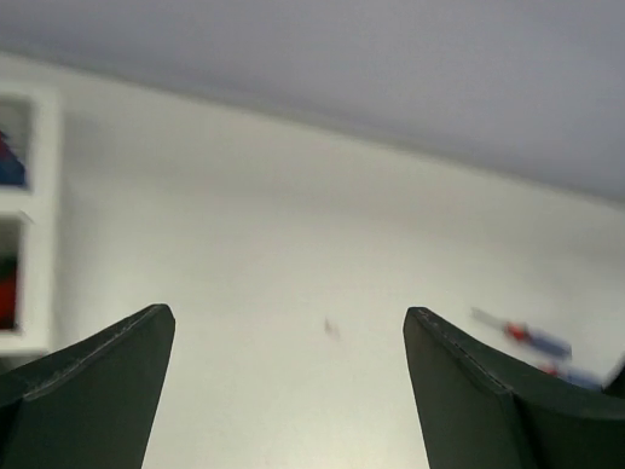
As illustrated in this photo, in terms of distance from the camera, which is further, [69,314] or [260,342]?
[260,342]

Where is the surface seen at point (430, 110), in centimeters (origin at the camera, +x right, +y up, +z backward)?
(15.5, 16.2, -63.1)

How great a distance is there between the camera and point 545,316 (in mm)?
617

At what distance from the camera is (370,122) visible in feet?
2.098

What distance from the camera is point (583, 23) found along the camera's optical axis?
52.6 centimetres

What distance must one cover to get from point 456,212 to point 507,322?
0.510ft

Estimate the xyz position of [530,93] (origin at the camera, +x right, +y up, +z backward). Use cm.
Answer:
(27.9, 18.0, -61.6)

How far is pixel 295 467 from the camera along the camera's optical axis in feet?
1.334

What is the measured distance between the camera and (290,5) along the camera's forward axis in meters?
0.481

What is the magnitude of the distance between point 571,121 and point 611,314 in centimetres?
28.1

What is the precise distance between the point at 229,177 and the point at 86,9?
0.212 metres

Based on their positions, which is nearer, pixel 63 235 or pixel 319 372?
pixel 63 235

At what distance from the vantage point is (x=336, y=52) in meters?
0.537

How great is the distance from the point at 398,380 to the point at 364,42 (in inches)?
14.38

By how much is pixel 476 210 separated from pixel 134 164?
442mm

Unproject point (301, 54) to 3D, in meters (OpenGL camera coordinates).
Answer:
(-0.012, 0.199, -0.535)

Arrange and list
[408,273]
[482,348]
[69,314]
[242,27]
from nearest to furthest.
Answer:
[482,348]
[69,314]
[242,27]
[408,273]

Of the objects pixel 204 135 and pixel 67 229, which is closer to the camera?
pixel 67 229

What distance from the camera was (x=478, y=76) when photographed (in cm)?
58.5

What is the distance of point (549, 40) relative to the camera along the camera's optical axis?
0.543 meters

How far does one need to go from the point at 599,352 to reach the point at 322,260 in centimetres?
41.4

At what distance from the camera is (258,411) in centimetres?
41.5

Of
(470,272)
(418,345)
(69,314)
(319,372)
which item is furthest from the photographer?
(470,272)
